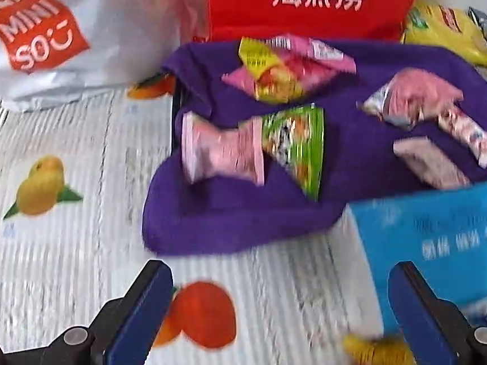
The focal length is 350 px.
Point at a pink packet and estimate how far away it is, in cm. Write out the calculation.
Pixel: (209, 151)
Edges: (181, 147), (261, 149)
Span in the image = √((261 - 181)² + (149 - 147)²) = 80 px
Real span ≈ 6.5 cm
Depth = focal length · real span / span in the image = 350 · 6.5 / 80 = 28.4 cm
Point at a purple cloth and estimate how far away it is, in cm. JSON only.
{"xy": [216, 214], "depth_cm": 23.2}
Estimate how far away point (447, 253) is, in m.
0.203
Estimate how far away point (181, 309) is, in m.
0.227
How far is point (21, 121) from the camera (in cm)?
31.1
